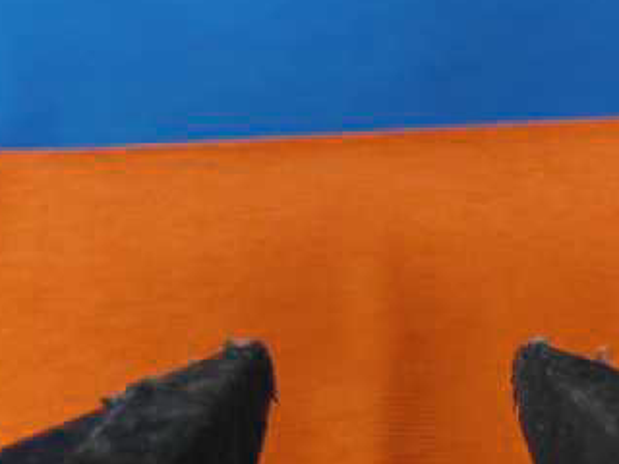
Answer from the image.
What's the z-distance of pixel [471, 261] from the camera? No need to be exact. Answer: 373 millimetres
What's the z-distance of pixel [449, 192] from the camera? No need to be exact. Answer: 386 millimetres
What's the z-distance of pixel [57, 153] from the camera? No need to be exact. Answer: 403 millimetres
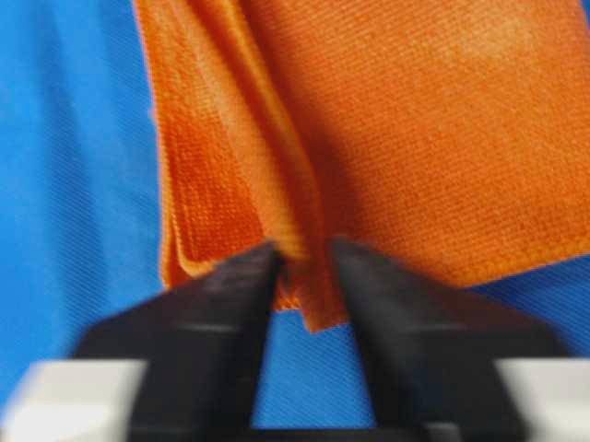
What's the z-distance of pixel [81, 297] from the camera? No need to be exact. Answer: 214 millimetres
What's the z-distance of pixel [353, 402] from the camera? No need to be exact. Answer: 194 millimetres
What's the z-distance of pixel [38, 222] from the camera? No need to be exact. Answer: 222 millimetres
